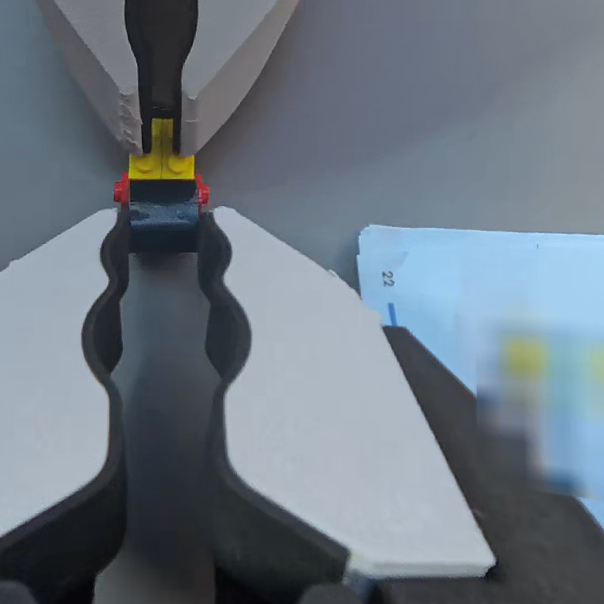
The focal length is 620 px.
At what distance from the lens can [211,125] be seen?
0.139m

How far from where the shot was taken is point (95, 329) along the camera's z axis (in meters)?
0.090

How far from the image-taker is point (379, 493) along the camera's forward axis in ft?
0.246

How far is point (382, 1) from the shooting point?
7.10 inches

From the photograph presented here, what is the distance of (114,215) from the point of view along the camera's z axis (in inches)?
4.53

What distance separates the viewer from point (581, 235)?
181 mm

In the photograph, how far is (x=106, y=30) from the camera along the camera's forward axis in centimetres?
11.9

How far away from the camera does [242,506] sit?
7.1cm

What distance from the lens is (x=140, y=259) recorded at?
0.152 m
